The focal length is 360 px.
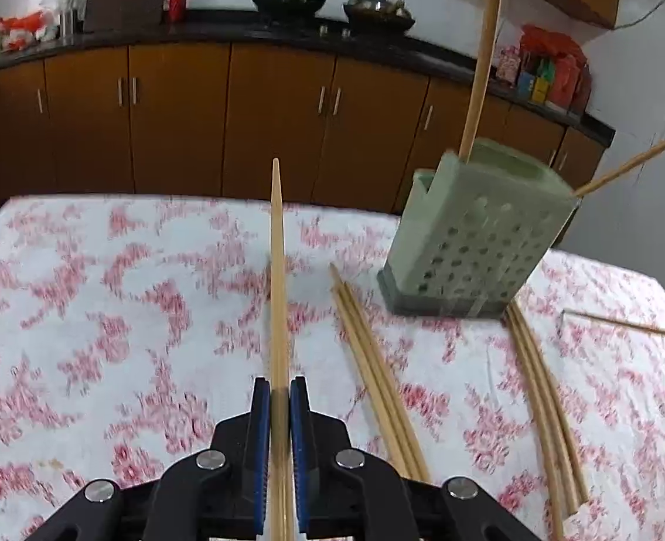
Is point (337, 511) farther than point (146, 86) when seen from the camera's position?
No

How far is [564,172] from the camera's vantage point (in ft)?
5.181

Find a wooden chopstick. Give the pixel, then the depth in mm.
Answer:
[276, 281], 163 mm

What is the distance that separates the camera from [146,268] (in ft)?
0.897

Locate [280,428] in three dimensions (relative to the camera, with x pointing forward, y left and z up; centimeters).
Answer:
(11.2, 1.6, -5.3)

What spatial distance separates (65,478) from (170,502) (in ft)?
0.499

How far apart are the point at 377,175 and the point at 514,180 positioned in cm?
133.1

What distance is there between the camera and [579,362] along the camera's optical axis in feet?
1.022

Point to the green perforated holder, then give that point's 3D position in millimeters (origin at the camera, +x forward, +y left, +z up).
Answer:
(473, 245), at (259, -107, 20)

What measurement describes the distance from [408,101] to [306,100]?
0.401m

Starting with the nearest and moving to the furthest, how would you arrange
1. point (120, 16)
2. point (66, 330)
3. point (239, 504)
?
1. point (239, 504)
2. point (66, 330)
3. point (120, 16)

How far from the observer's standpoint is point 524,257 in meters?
0.276

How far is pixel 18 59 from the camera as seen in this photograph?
2.693 feet

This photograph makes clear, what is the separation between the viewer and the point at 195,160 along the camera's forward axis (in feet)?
4.345

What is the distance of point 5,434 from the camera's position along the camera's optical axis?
0.437 ft

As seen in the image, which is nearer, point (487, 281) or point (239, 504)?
point (239, 504)

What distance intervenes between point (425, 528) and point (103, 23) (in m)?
2.021

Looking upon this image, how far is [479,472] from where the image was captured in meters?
0.202

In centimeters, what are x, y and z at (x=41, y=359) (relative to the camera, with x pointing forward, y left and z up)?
(18.2, 19.6, -5.8)
